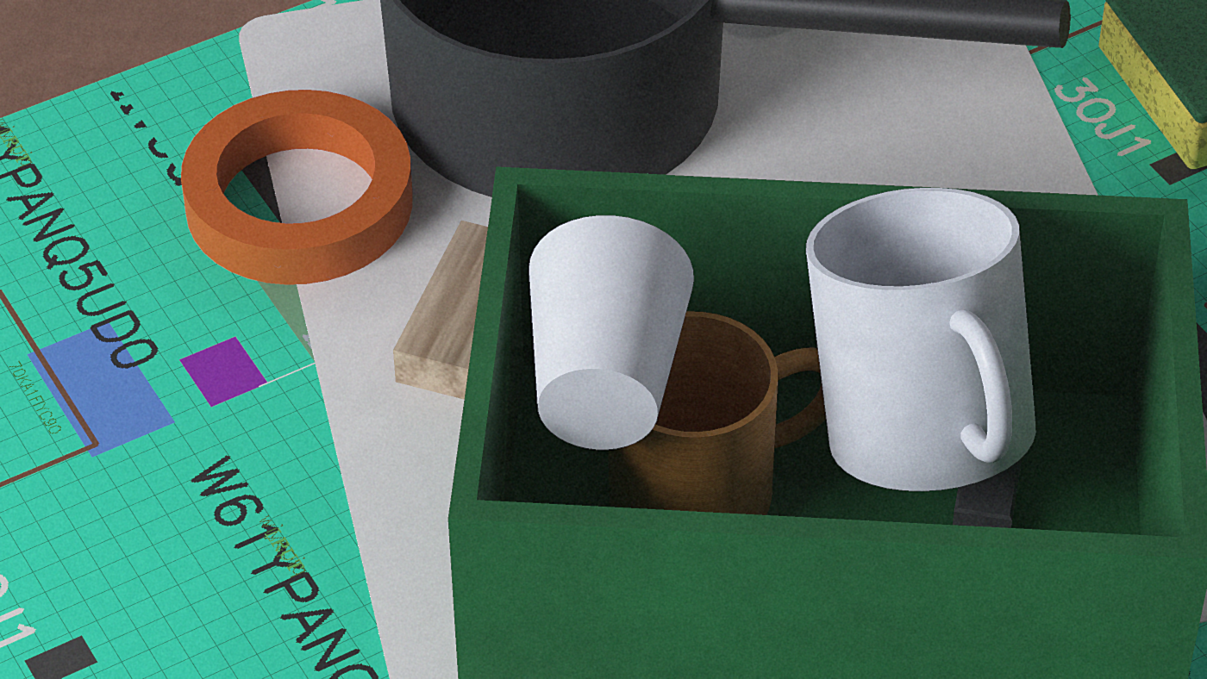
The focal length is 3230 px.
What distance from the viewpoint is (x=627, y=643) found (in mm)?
1326

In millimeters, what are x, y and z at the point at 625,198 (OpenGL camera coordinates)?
(10, 61, -1405)

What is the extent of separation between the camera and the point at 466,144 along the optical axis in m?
1.548

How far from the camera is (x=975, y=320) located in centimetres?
130.8

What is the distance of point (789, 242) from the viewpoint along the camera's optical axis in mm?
1417

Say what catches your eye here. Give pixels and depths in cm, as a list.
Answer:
- mug [922, 346]: 132.6 cm

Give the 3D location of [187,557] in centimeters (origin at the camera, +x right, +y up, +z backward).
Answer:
(-18.3, -9.6, -141.7)

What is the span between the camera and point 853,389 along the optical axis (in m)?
1.351

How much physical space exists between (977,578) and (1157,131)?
1.302ft

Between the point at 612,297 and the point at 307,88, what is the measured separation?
35.3 cm

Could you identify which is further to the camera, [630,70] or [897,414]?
[630,70]

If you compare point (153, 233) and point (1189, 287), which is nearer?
point (1189, 287)

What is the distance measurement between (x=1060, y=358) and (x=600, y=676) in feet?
0.891

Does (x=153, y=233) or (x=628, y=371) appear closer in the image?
(x=628, y=371)

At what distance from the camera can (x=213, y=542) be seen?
142.3 cm

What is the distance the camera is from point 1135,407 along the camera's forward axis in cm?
146.1

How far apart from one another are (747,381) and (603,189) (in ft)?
0.348

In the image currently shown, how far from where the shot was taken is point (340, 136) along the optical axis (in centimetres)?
157.9
